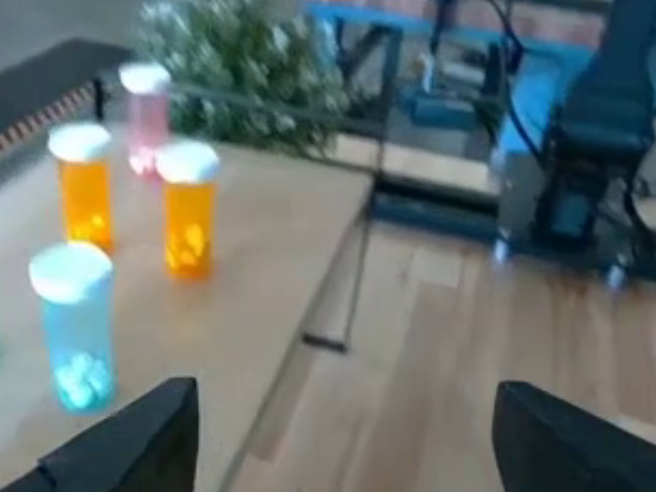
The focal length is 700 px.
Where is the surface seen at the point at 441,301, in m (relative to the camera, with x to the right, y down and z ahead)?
(0.098, 0.049, 0.612)

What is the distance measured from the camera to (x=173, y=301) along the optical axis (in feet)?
1.079

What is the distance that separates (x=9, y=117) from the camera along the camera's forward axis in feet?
9.214

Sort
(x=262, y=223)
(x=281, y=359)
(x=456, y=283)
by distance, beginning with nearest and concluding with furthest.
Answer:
(x=281, y=359) < (x=262, y=223) < (x=456, y=283)

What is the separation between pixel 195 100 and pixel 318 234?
0.690 ft

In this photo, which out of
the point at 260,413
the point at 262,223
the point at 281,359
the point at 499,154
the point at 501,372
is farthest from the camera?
the point at 499,154

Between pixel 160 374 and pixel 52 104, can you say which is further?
pixel 52 104

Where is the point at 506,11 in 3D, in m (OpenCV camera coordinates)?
(0.400, -0.526, 1.635)

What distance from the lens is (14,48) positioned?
343.8cm

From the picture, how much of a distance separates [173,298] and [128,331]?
0.102ft

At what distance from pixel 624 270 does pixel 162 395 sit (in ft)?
2.112

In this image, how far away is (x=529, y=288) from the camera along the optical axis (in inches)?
25.36

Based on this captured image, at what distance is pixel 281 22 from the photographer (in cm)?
57.0

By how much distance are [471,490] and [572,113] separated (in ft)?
1.160

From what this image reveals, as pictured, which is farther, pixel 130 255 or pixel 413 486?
pixel 413 486

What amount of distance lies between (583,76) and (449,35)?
111.2cm

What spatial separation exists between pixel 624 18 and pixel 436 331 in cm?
29.8

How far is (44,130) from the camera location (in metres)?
2.708

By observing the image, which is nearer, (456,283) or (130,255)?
(130,255)

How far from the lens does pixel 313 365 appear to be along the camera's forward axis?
1.719ft

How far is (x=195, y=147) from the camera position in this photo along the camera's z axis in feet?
1.088

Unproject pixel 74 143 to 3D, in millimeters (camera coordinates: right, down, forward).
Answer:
(-119, -48, 327)

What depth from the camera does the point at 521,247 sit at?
679 mm
